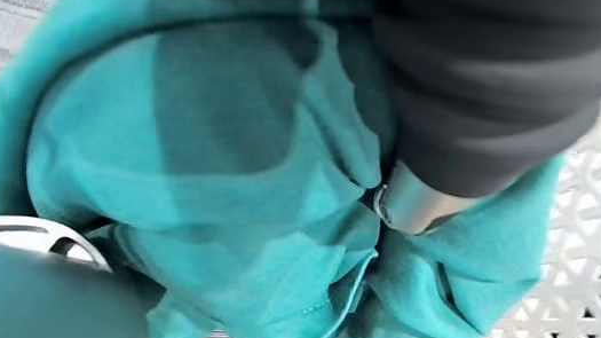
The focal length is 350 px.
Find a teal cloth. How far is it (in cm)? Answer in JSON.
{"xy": [194, 102], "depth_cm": 7.2}
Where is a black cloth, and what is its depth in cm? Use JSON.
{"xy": [522, 2], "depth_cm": 4.6}
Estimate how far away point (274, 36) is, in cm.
7.0
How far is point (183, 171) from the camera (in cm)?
7.4
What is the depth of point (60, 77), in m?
0.075
